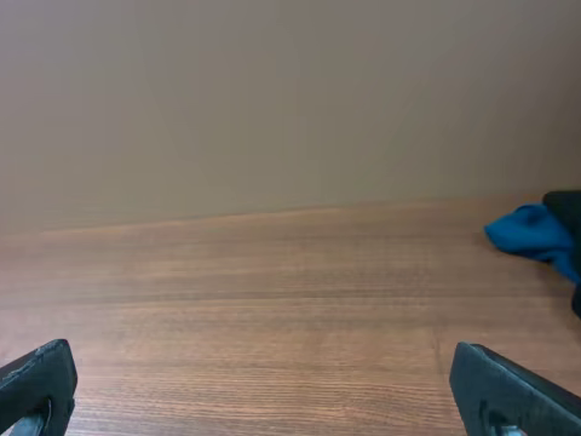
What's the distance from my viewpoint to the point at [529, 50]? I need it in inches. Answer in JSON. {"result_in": 19.6}
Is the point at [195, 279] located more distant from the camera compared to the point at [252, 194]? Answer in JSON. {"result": false}
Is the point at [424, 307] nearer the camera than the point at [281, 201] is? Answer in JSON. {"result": true}
